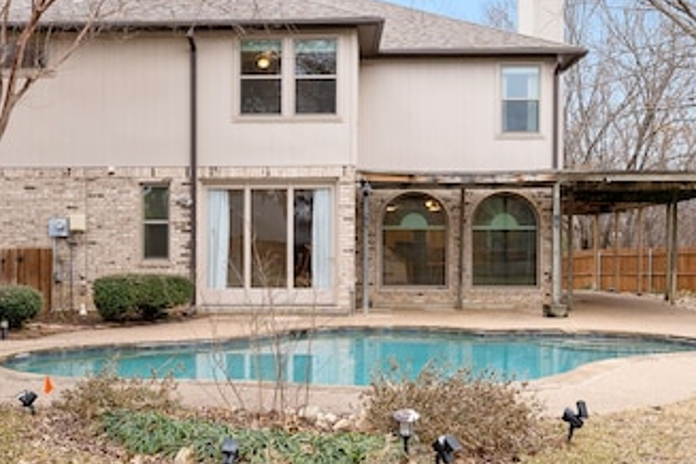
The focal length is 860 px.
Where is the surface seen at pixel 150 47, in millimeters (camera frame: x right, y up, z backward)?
(-3537, 3270, -15336)

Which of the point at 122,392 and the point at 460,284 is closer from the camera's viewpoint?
the point at 122,392

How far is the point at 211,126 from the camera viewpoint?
15308 mm

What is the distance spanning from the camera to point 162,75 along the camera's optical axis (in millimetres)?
15334

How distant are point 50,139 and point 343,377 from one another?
868 cm

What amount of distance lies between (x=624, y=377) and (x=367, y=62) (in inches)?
390

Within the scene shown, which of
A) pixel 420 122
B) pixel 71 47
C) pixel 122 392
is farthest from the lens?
pixel 420 122

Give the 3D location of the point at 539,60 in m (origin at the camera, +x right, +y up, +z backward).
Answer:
(3.62, 3.24, -16.92)

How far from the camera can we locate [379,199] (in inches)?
687

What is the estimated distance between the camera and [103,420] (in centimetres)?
576

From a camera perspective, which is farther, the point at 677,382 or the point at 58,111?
the point at 58,111

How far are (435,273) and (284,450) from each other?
1267 cm

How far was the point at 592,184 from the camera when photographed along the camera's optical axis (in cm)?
1632

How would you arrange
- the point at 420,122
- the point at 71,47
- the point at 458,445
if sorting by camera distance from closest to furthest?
the point at 458,445 < the point at 71,47 < the point at 420,122

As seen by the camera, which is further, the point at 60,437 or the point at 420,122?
the point at 420,122

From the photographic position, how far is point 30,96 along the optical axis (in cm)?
1546

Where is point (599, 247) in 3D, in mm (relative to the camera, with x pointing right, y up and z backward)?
(9055, -616, -32003)

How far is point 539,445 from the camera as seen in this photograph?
18.0ft

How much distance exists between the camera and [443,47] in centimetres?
1672

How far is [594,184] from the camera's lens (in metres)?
16.3

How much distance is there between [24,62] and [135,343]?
6.86 m

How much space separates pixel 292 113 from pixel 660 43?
39.1ft

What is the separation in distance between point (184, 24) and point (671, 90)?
19.0 m
